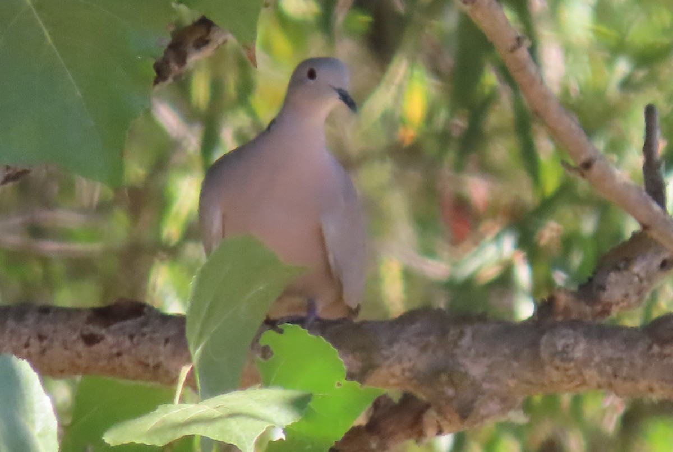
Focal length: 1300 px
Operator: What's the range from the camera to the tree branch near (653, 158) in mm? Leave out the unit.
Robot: 930
